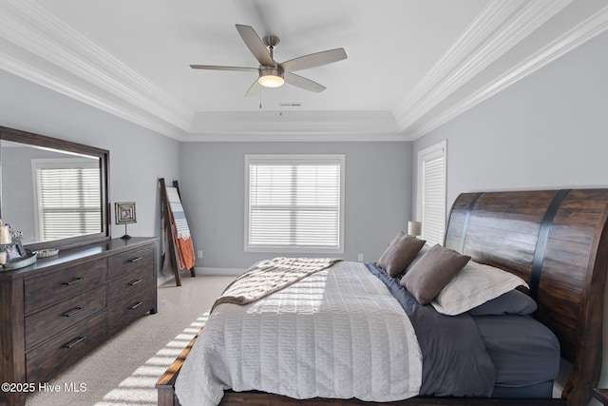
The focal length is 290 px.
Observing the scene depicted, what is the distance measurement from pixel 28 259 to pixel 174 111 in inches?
104

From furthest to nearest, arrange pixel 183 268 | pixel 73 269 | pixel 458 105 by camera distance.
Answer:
pixel 183 268, pixel 458 105, pixel 73 269

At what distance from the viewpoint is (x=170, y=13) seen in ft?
6.83

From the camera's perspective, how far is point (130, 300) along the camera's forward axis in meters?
3.00

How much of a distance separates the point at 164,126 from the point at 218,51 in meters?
2.18

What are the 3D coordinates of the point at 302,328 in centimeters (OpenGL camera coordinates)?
(-1, -72, -165)

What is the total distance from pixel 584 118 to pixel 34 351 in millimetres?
3826

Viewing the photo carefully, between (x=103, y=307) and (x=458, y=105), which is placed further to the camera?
(x=458, y=105)

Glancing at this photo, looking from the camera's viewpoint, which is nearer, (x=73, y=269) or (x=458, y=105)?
(x=73, y=269)

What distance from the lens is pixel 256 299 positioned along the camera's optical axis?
192cm

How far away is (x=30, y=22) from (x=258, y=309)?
2.53m

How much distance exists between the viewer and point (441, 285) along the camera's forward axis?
1.88 m

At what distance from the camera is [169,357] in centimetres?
249

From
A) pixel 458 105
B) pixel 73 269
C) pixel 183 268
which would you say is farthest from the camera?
pixel 183 268

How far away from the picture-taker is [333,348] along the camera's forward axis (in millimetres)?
1599

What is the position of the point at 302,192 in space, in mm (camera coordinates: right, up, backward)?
(-25, 180, -4969)

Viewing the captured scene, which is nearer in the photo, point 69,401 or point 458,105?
point 69,401

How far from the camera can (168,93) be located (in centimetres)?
364

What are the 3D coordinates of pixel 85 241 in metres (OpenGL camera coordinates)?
(-2.20, -0.38, -2.89)

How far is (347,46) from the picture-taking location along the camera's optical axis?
2514mm

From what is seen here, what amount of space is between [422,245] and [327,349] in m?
1.48

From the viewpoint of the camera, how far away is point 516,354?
1.56 metres

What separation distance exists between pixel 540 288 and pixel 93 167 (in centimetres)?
402
